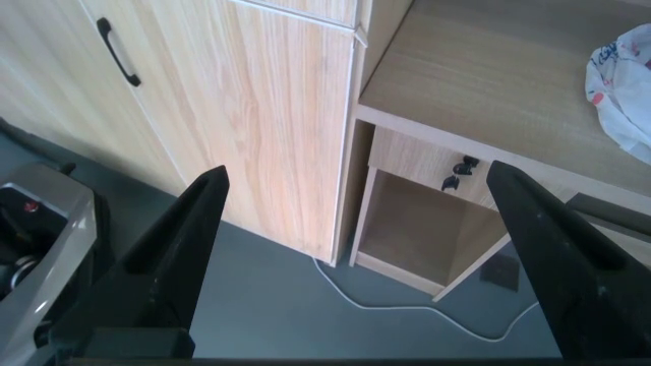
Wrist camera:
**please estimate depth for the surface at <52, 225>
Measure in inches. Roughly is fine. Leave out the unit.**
36

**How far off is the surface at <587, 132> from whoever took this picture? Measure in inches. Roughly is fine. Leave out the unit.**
18

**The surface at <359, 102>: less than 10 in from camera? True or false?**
False

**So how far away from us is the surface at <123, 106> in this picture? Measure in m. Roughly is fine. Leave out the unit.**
0.70

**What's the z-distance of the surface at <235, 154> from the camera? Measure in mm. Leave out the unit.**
677

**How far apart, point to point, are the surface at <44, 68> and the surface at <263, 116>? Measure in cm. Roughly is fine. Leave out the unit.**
56

